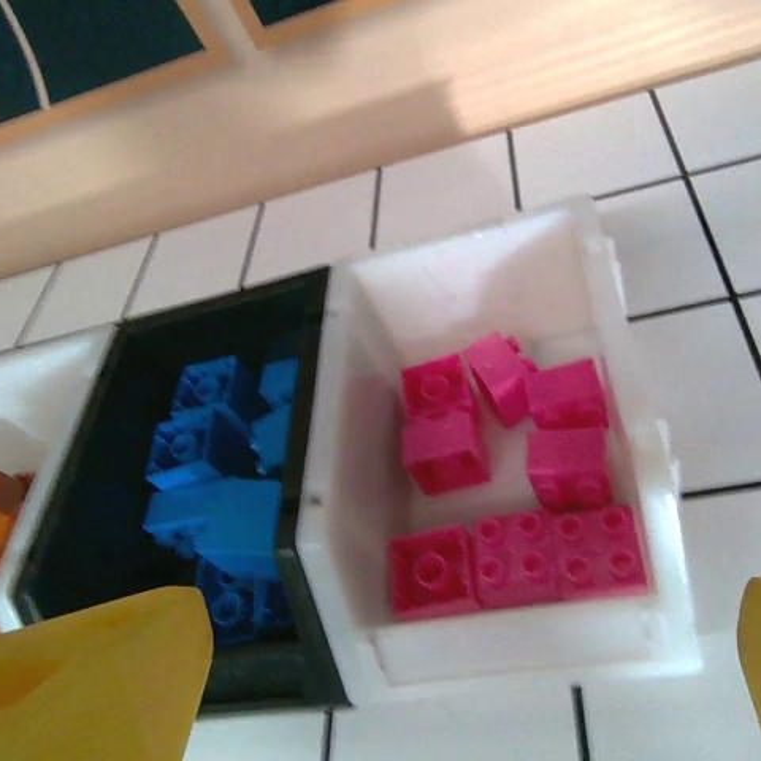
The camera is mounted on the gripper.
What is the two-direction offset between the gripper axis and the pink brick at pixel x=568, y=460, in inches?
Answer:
1.7 inches right; 2.5 inches down
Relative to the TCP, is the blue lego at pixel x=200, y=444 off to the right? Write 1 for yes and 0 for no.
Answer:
0
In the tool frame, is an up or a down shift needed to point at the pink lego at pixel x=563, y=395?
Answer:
Down
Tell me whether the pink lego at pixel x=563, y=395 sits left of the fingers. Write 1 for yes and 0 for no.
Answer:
0
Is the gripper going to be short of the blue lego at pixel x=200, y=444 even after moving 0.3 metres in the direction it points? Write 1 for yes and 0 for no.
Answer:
0
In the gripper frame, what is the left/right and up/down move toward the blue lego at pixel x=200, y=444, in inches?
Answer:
5.0 inches left; 3.4 inches down
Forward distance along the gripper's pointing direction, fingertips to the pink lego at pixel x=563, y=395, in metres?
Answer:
About 0.168 metres
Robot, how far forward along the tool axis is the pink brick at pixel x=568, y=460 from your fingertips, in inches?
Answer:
About 5.6 inches
